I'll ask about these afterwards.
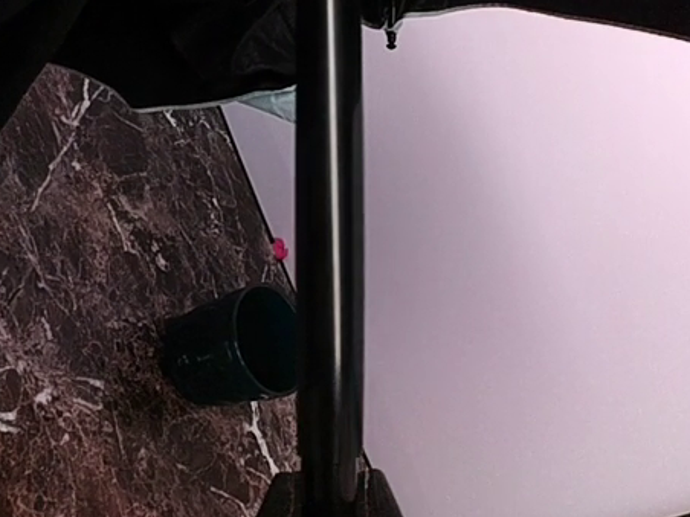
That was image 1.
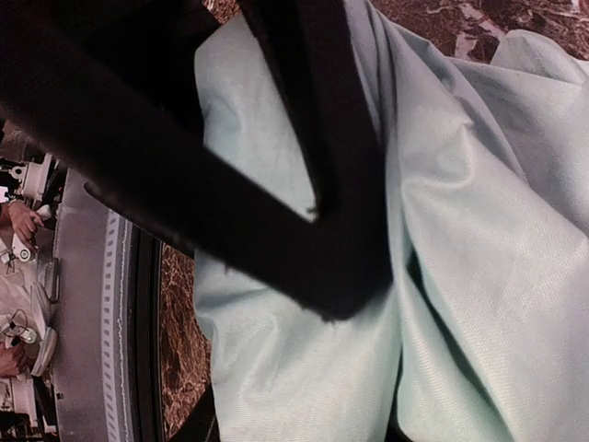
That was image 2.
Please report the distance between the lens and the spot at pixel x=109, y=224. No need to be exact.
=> Its depth is about 11 in.
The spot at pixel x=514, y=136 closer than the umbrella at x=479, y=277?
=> no
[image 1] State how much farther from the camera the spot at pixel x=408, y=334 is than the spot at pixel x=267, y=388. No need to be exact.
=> Looks like 8 in.
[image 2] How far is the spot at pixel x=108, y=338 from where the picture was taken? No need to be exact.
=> I'd say 10 in.
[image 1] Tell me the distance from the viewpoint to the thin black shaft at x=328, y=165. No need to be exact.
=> Looks like 3 in.
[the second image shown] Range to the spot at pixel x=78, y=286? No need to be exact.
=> I'd estimate 14 in.
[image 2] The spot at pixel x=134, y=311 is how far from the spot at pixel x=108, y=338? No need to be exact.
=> They're about 3 in apart.
